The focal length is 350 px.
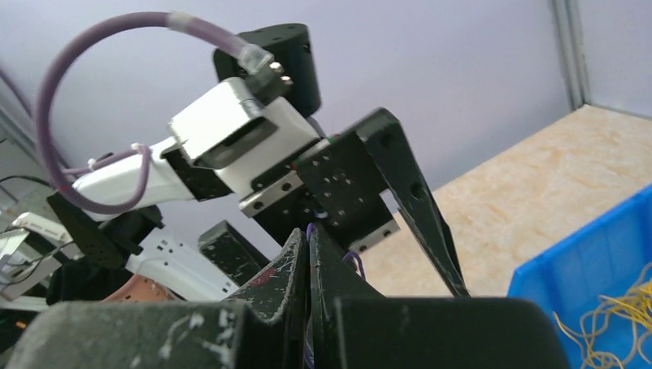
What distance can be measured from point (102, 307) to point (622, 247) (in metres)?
0.56

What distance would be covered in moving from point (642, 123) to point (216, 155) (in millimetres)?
802

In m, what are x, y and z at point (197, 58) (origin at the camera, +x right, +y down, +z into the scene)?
(-0.235, -0.232, 0.640)

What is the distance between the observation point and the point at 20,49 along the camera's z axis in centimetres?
58.6

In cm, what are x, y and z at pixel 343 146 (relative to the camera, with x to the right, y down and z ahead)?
(1.0, -2.1, 19.4)

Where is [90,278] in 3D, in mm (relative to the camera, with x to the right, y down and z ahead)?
(-595, 238, 870)

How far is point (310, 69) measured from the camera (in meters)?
0.24

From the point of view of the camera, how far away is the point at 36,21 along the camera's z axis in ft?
1.89

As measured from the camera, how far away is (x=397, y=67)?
0.72m

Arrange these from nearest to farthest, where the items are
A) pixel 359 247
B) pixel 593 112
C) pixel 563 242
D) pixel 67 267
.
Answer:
1. pixel 359 247
2. pixel 563 242
3. pixel 593 112
4. pixel 67 267

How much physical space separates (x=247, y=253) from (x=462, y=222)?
56.4cm

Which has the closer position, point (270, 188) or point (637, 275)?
point (270, 188)

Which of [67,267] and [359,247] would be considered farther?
[67,267]

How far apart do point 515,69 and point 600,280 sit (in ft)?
1.63

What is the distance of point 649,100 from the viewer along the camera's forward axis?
668 mm

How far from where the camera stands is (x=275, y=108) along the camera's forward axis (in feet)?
0.59

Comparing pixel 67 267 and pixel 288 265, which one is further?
pixel 67 267

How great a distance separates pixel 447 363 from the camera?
30 mm

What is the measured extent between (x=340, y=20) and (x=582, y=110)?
1.831 ft

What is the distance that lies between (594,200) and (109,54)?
0.86 m

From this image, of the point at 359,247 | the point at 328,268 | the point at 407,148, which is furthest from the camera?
the point at 359,247

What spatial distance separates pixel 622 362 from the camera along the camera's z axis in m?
0.38

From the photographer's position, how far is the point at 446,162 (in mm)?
827
